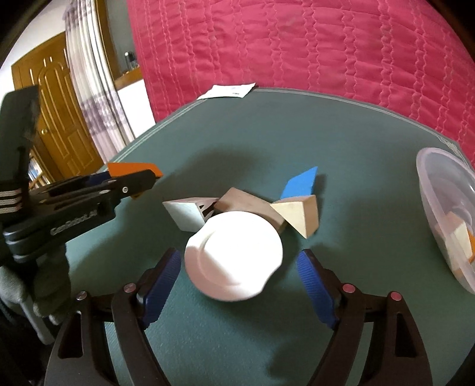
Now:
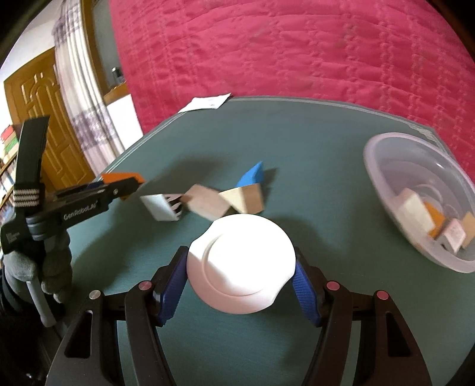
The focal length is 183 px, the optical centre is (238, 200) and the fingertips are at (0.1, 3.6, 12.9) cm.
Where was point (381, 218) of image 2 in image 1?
[426, 237]
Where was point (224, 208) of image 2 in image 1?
[276, 221]
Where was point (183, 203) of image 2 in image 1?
[217, 211]
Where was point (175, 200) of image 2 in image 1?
[209, 208]
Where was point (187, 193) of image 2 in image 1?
[223, 199]
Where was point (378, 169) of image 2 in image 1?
[430, 185]
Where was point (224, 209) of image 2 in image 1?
[277, 223]
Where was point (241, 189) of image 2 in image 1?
[301, 203]
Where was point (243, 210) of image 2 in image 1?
[302, 229]
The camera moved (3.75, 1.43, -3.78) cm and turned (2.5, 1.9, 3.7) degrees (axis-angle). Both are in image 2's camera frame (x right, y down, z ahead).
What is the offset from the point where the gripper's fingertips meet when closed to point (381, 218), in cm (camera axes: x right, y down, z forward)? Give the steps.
In image 1: (426, 237)
Lens distortion: too large to triangulate
Depth by eye ≈ 14.3 cm
Right of the camera ≈ 14.5 cm
Down from the camera ≈ 1.8 cm
From the fingertips = (right, down, depth) − fingertips = (14.5, 1.8, 14.3) − (0.1, 3.6, 12.9) = (14.4, -1.8, 1.4) cm
Would closing now pinch that exact spot? no
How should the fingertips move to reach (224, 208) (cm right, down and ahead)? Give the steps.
In image 1: (276, 221)
Lens distortion: small
Without the rotation = (276, 221) rotated by (-2.5, -1.9, -3.7) degrees = (271, 227)
Disparity in x = 271 − 224 = 47 px
Pixels from centre = 271 − 238 = 33 px
Depth = (focal length × move right − pixels from centre × move ahead) / disparity = (183 × 3.75 − 33 × (-3.78)) / 47 = (686.25 − (-124.74)) / 47 = 810.99 / 47 = 17.3 cm
Right of the camera = (x − centre x) × depth / focal length = (224 − 238) × 17.3 / 183 = -1.3 cm
Down from the camera = (y − centre y) × depth / focal length = (208 − 200) × 17.3 / 183 = 0.8 cm
From the fingertips = (right, down, depth) − fingertips = (-1.3, 0.8, 17.3) − (0.1, 3.6, 12.9) = (-1.4, -2.8, 4.4) cm
Would closing now pinch that exact spot? no
